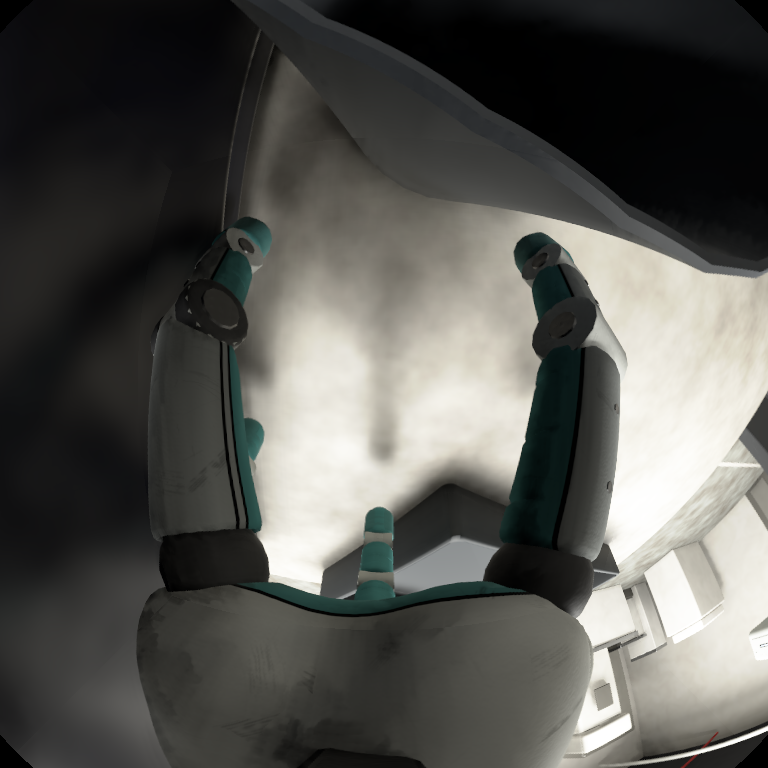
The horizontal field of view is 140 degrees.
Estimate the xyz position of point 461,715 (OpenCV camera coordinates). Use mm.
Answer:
(8, 33, 18)

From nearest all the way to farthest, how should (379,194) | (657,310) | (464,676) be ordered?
1. (464,676)
2. (379,194)
3. (657,310)

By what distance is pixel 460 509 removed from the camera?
0.204m

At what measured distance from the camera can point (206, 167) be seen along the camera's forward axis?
7.1 centimetres

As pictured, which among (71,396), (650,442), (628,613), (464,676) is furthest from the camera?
(628,613)

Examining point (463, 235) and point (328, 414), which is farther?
point (328, 414)

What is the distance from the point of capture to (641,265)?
0.131 meters

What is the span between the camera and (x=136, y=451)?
70 millimetres

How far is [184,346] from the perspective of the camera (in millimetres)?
50

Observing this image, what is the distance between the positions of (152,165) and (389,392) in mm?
158

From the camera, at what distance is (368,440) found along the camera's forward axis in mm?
203

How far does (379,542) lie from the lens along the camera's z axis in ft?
0.526

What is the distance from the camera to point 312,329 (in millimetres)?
161

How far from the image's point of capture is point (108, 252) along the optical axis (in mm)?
46

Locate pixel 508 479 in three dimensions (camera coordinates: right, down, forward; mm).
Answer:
(98, 75, 225)

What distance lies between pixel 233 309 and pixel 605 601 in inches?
202.62

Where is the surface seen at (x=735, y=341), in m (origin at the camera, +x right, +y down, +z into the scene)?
(0.311, -0.038, 0.148)

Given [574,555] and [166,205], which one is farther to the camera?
[166,205]

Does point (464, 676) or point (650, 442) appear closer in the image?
point (464, 676)

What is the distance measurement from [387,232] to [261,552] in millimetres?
135

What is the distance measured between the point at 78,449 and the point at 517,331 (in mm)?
186

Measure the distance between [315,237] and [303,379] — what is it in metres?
0.081

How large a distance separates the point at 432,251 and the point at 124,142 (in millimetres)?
129
